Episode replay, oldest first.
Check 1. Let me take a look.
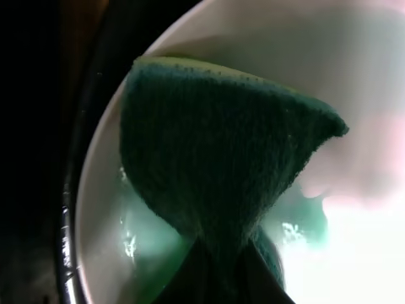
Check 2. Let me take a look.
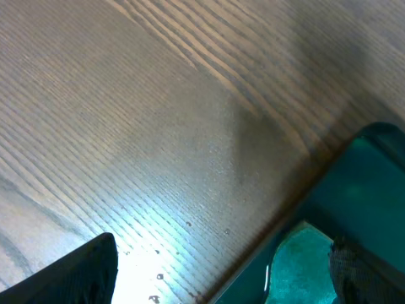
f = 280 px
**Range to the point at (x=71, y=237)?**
Roughly 256 mm.

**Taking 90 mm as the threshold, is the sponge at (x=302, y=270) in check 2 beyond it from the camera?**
Yep

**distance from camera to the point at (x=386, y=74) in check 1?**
Around 91 mm.

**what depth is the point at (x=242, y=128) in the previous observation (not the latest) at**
Approximately 82 mm.

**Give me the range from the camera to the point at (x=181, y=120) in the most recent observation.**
About 260 mm from the camera.

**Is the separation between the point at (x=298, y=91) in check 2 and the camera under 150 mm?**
Nope

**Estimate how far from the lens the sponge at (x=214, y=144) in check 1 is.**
The sponge at (x=214, y=144) in check 1 sits about 82 mm away.

